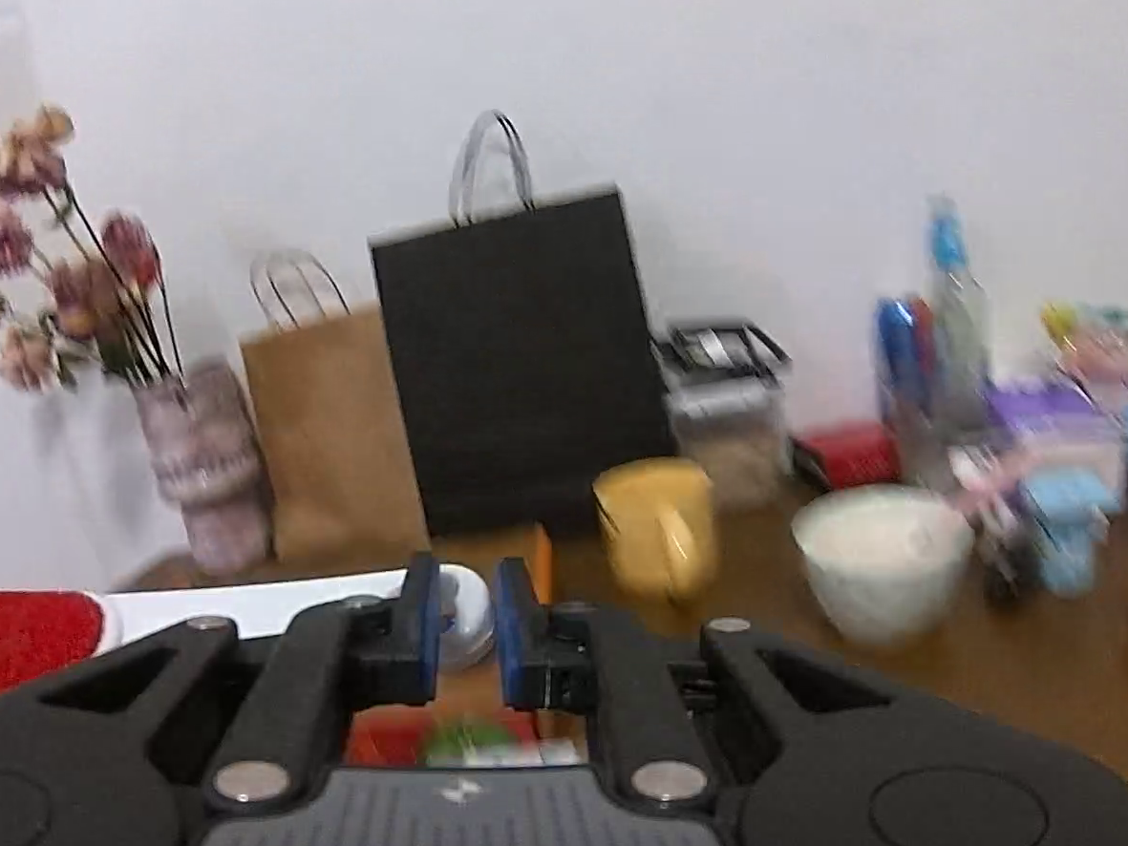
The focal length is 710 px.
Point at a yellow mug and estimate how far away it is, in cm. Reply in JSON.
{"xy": [655, 507], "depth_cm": 52.5}
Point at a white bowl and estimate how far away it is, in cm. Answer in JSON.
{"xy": [883, 533], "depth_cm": 42.2}
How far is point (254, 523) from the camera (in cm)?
81.3
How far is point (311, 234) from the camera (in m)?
0.78
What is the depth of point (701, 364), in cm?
62.4
